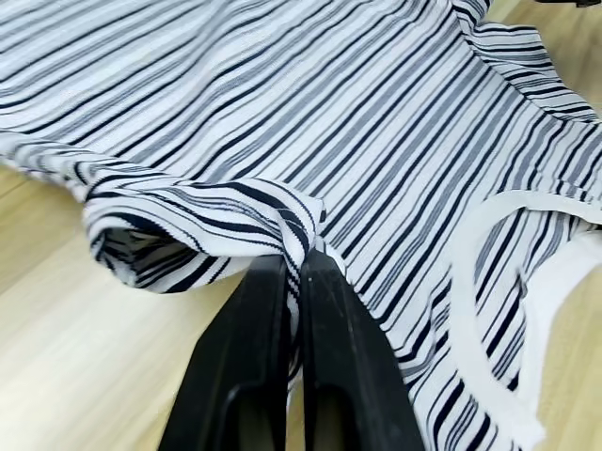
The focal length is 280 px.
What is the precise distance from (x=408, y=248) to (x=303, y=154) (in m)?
0.088

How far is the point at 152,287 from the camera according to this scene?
0.346 ft

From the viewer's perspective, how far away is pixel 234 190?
0.355ft

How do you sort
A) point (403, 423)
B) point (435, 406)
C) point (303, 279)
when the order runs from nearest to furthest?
point (403, 423)
point (303, 279)
point (435, 406)

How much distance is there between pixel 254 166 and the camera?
169 millimetres

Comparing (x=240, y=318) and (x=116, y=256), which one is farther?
(x=116, y=256)

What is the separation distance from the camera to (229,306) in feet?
0.217

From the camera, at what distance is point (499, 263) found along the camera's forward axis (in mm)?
185

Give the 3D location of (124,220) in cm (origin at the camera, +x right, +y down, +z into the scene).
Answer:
(-5.3, -0.6, 8.3)

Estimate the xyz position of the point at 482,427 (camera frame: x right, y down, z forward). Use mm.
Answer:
(92, 97, 148)

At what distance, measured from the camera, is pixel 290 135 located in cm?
18.3

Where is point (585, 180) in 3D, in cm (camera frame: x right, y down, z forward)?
(22.5, -4.8, 22.6)

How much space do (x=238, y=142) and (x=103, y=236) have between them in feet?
0.345

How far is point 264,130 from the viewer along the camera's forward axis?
7.07 inches

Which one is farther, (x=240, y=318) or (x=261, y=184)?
(x=261, y=184)

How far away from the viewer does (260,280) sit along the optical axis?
0.073 m

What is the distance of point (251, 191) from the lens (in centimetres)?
10.6

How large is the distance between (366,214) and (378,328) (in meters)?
0.122

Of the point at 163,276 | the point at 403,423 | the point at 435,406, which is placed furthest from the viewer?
the point at 435,406

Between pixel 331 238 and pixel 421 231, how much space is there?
6.1cm

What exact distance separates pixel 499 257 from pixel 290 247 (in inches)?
6.48

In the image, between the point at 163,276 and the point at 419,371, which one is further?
the point at 419,371

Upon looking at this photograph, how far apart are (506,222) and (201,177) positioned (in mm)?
201
